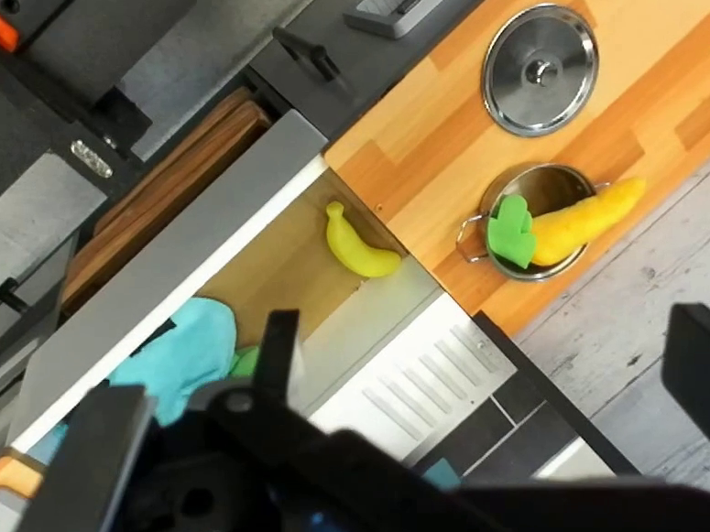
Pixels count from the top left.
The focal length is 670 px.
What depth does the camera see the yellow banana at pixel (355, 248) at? 63.3 centimeters
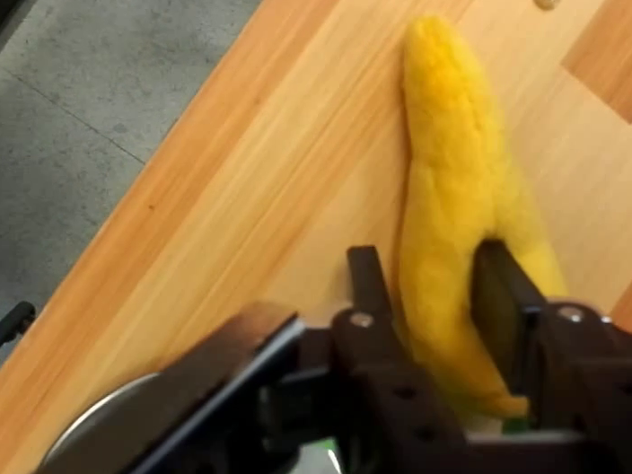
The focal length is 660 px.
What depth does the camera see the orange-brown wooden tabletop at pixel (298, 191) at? 18.2 centimeters
